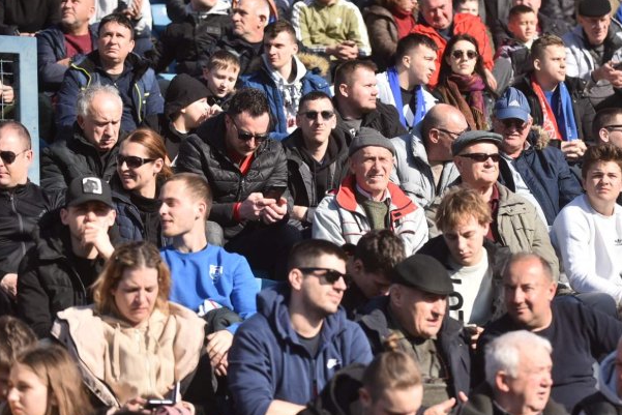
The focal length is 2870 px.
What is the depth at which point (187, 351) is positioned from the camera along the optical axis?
12031 millimetres

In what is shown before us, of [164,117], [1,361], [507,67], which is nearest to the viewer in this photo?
[1,361]

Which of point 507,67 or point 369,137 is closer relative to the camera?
point 369,137

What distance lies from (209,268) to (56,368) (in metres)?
2.74

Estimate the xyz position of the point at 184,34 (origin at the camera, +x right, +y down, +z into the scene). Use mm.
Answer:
(-890, -1218, 20225)

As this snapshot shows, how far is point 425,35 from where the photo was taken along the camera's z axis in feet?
64.1

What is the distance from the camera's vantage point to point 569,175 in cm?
1777

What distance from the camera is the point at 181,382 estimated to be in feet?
40.1

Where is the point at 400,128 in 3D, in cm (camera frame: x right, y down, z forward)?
(56, -50, 1817)

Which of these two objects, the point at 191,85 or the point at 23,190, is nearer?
the point at 23,190

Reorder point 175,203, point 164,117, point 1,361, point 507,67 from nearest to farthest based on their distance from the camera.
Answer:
point 1,361
point 175,203
point 164,117
point 507,67

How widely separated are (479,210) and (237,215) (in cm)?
207

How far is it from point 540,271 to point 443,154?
13.1 ft

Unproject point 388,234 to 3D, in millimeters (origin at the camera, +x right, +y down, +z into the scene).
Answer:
(365, 127, 13497)

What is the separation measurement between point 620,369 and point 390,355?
161 centimetres

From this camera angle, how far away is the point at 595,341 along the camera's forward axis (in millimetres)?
12927

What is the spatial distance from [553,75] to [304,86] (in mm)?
1887

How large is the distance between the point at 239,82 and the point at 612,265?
3949 millimetres

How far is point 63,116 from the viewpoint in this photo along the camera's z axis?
1717 centimetres

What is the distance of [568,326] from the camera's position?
1290 cm

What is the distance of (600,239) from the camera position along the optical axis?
50.9ft

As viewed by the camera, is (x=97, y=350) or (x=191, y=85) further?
(x=191, y=85)

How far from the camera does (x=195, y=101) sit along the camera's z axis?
57.2ft
